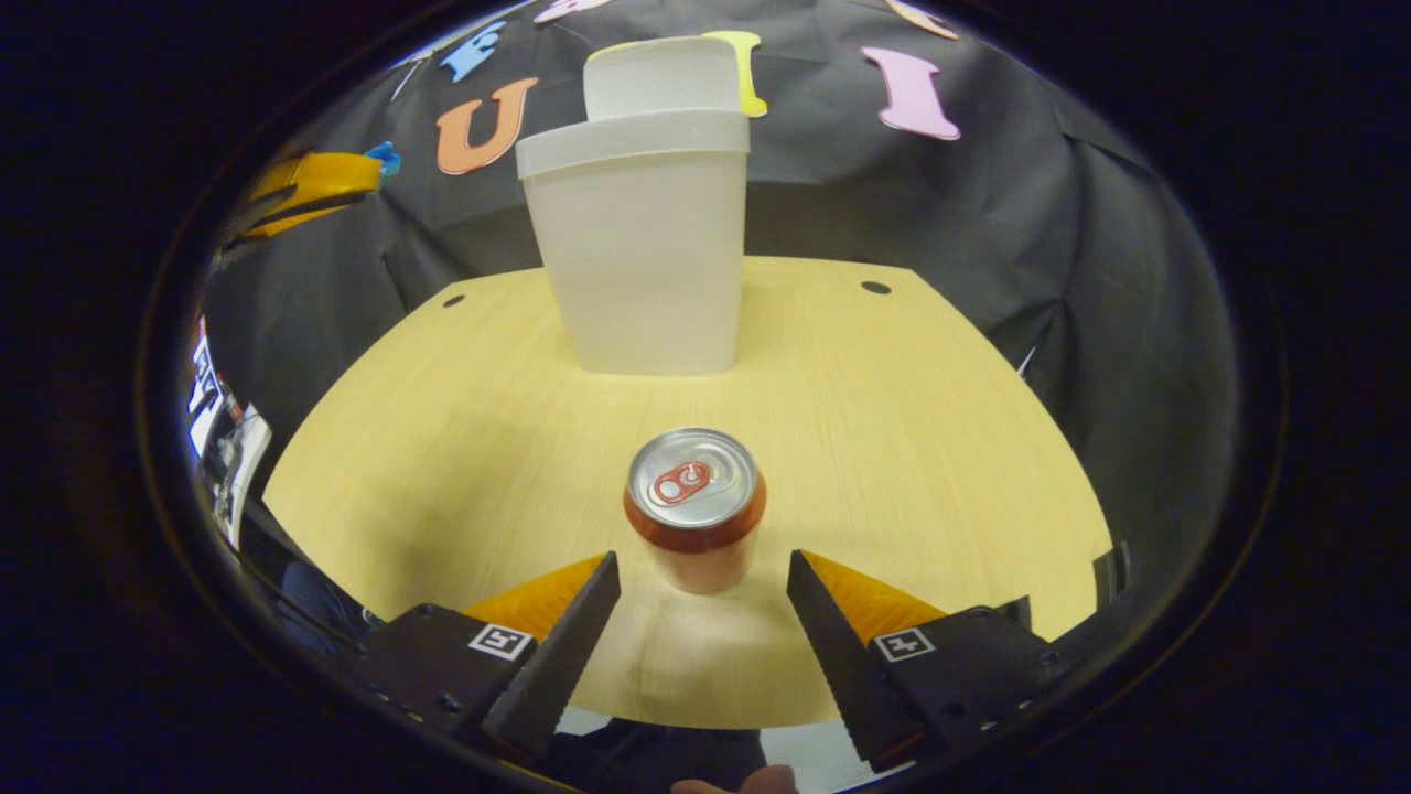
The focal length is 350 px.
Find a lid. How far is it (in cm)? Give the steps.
Location: (692, 472)
Edge pixels: (628, 478), (756, 478)
Apparent size = 756 - 628 = 128 px
True size ≈ 5.3 cm
Depth = focal length * true size / apparent size = 350 * 5.3 / 128 = 14.5 cm
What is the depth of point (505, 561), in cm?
20.9
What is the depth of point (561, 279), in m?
0.285
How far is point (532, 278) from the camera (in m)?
0.616
